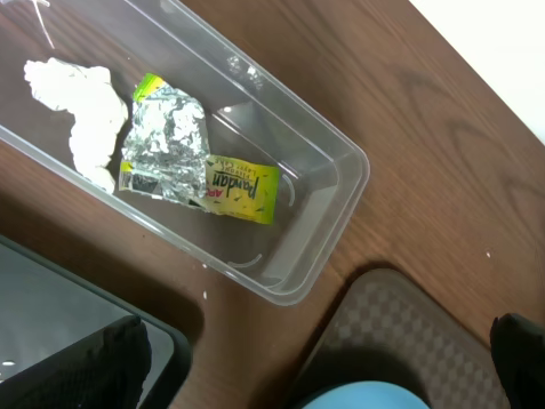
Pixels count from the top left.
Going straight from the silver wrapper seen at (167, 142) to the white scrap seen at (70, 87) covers 7.7 cm.
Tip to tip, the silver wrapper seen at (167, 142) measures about 8.8 cm.
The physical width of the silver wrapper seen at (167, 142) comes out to 6.3 cm.
